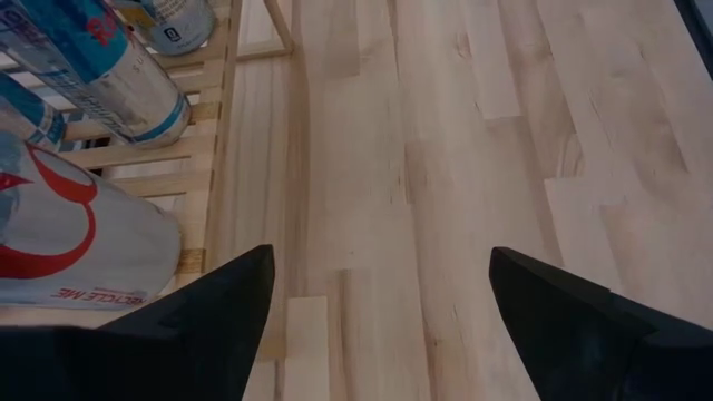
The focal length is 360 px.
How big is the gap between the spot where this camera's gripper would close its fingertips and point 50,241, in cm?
12.9

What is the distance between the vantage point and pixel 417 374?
0.33 meters

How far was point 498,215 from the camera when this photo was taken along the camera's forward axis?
371 millimetres

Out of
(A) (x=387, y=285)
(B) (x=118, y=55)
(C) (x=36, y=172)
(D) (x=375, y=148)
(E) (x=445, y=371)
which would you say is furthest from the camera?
(D) (x=375, y=148)

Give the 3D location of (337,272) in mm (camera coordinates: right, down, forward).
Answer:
(-23, 70, 371)

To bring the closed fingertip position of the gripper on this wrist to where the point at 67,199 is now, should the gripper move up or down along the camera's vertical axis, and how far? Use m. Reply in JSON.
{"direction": "up", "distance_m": 0.021}

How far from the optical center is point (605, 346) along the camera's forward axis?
66 mm

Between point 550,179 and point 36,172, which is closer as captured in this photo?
point 36,172

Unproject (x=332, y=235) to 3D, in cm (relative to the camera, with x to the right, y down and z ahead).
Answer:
(-2.8, 3.4, 38.6)

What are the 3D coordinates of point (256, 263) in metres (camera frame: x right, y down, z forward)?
(-0.025, 0.015, 0.089)

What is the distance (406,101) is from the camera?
432 millimetres

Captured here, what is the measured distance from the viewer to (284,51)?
478mm

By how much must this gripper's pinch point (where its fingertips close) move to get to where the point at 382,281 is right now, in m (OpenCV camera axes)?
(0.014, 0.058, 0.253)

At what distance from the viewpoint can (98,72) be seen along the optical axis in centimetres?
18.6

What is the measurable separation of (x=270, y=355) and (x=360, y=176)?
0.679 feet

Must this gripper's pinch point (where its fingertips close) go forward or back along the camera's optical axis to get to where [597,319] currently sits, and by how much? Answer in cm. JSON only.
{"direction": "back", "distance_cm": 4.2}

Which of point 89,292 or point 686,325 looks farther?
point 89,292

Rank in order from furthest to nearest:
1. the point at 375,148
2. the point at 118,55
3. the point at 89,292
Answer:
the point at 375,148
the point at 118,55
the point at 89,292

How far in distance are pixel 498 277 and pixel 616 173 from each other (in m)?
0.35

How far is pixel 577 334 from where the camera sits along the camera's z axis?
7.3 centimetres

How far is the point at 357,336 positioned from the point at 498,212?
0.624ft

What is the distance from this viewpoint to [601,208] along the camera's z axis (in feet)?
1.18

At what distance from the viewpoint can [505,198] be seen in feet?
1.23

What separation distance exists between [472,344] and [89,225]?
30.9 centimetres

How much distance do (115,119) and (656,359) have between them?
263 millimetres

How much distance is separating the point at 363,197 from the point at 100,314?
0.842 ft
